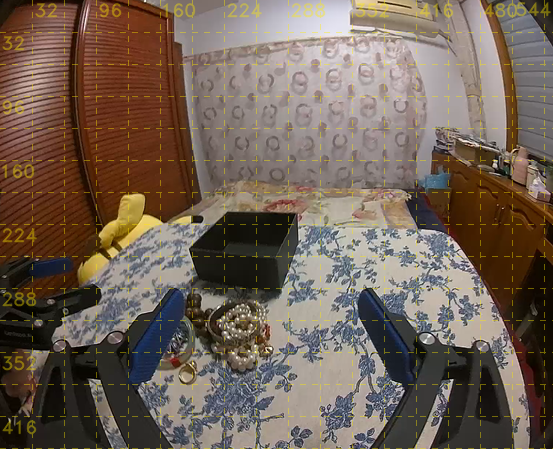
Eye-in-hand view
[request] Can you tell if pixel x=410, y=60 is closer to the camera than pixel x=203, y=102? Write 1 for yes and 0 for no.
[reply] 1
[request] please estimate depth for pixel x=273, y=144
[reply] Approximately 212 centimetres.
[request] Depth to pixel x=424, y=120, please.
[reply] I'd say 164 centimetres.
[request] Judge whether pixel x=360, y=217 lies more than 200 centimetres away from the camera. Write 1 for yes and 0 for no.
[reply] 0
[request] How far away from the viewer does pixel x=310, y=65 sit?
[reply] Maybe 171 centimetres.
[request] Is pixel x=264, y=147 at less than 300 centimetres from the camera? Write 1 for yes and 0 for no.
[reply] 1
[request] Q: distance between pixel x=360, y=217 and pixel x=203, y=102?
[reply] Roughly 199 centimetres in a straight line.
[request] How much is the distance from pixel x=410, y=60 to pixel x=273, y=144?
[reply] 167 centimetres or so.
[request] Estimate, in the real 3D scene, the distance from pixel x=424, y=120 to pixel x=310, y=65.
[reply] Best guess: 120 centimetres.
